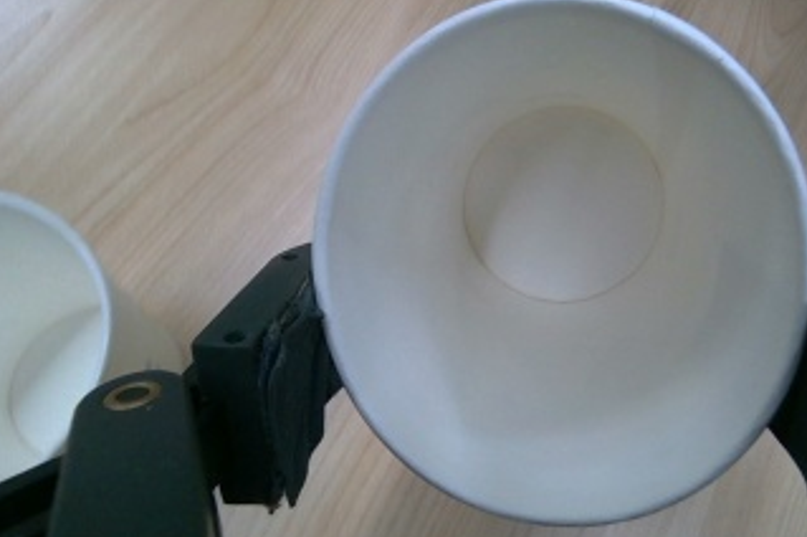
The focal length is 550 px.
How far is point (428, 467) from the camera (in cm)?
8.3
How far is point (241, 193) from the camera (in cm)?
21.6
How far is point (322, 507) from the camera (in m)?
0.187
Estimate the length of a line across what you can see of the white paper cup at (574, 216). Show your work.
True size: about 7.6 cm
Edge pixels: (500, 513), (628, 2)
Size in the image = sqrt((628 - 500)^2 + (513 - 2)^2) = 527 px
